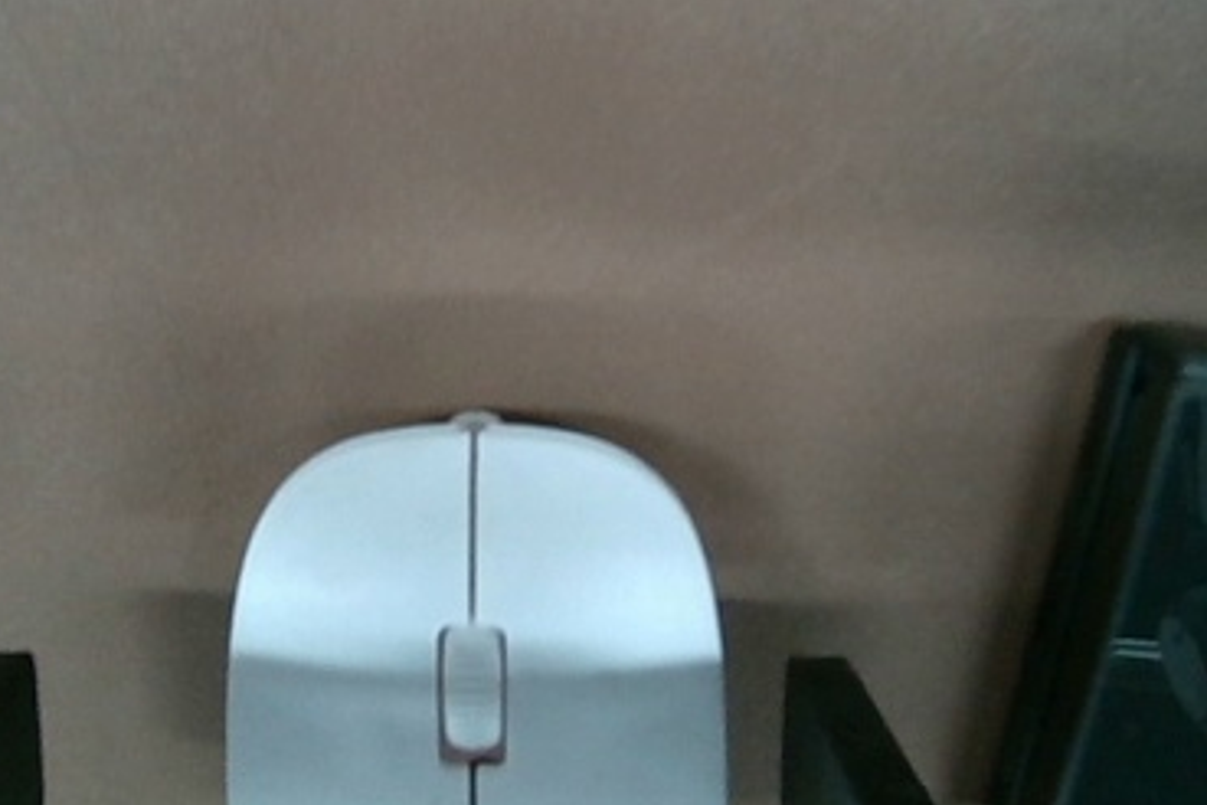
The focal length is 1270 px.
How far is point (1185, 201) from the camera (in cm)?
14.0
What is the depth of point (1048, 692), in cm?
14.7
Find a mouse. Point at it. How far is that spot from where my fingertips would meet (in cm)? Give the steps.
Where the fingertips would meet: at (411, 729), depth ≈ 16.4 cm
Mouse: at (475, 718), depth ≈ 13.6 cm
Ahead = object depth - fingertip depth = 13.6 - 16.4 = -2.8 cm
Right of the fingertips ≈ 0.9 cm
Down from the fingertips ≈ -1.2 cm
Straight-line distance = √(ahead² + right² + down²) = √((-2.8)² + 0.9² + (-1.2)²) = 3.2 cm
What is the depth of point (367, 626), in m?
0.137
